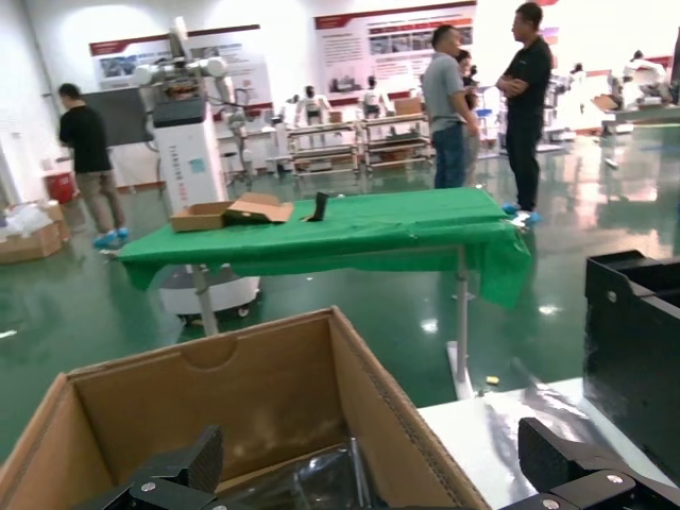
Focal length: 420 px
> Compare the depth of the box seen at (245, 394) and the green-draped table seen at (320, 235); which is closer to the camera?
the box
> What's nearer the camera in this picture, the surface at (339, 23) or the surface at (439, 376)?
the surface at (439, 376)
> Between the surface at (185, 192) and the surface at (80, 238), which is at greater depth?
the surface at (80, 238)
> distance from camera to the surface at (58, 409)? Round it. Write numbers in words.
thirty centimetres
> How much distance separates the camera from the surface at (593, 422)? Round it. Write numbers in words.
forty-three centimetres
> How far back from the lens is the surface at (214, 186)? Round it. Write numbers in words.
two hundred twenty-eight centimetres
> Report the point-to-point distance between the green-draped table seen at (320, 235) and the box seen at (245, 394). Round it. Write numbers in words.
eighty-six centimetres
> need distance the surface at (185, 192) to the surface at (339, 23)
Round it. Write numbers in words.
four hundred seventy centimetres
